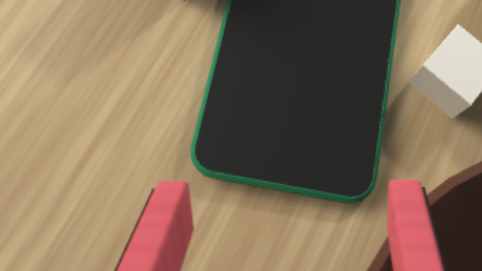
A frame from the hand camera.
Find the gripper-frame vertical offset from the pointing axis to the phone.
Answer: Up 0.3 inches.
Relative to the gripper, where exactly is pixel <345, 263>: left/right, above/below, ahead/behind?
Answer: Right 0.7 inches, down 2.6 inches, forward 2.0 inches.
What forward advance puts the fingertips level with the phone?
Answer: About 4.1 inches.
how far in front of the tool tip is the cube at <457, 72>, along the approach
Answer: About 3.3 inches.
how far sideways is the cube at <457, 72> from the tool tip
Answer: Right 2.4 inches.
